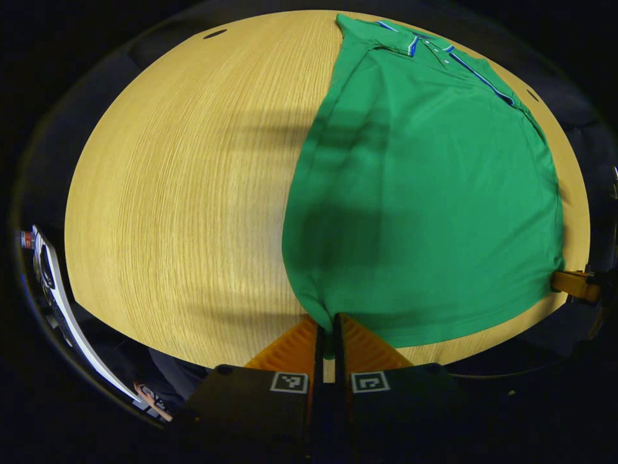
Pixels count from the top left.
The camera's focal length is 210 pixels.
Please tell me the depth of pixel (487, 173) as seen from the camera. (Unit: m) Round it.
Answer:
0.13 meters
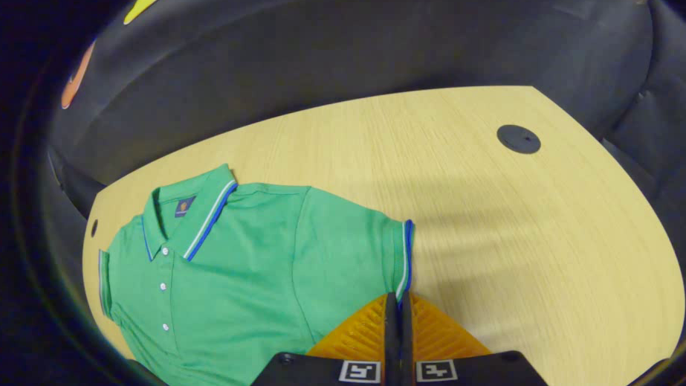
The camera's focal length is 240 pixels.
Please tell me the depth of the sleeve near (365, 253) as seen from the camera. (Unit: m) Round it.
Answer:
0.17 meters
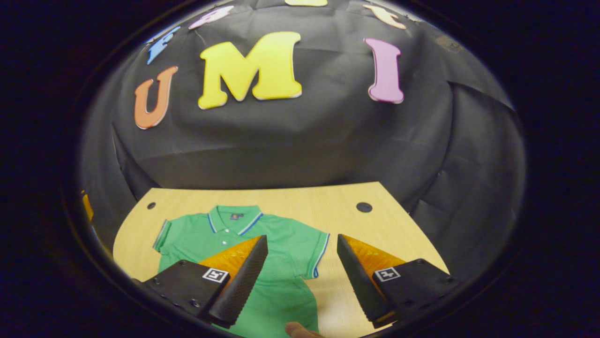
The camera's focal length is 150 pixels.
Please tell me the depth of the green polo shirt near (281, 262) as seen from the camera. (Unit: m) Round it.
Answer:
0.27 meters
